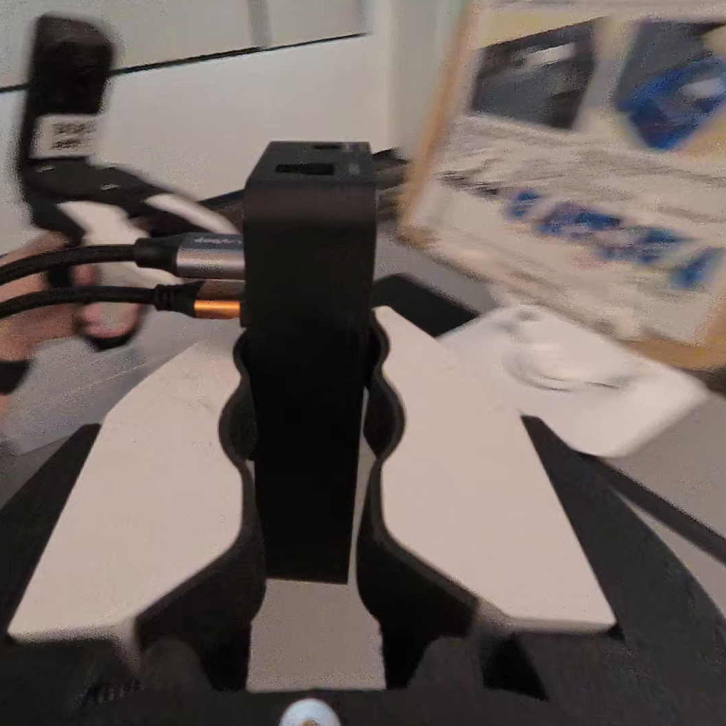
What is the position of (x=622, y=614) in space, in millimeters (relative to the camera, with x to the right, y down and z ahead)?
(30, 29, 67)

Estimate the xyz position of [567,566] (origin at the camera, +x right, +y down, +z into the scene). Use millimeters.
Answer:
(25, 25, 72)

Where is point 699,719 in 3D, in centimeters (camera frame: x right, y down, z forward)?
(3.3, 3.5, 5.8)

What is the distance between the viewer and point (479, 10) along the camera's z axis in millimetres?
486

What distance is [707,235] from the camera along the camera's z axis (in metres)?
0.374

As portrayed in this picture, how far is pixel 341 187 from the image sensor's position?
0.319 feet

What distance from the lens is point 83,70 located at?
296 mm

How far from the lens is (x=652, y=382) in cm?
57.0

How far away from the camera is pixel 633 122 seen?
40.2 cm

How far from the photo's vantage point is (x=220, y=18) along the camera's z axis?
2.779m

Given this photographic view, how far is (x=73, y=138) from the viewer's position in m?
0.327

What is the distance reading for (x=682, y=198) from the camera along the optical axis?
38.3 centimetres
